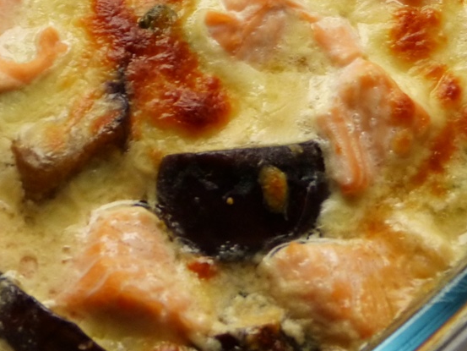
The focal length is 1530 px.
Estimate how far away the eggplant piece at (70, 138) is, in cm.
44.4
